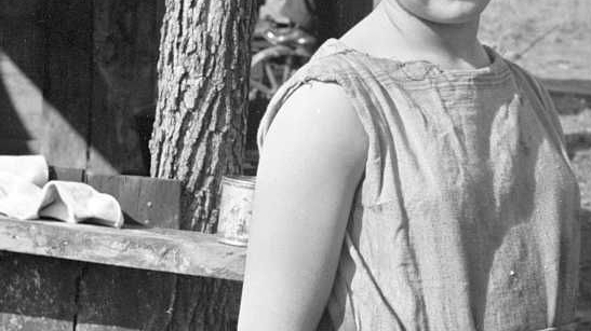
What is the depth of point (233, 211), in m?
2.762
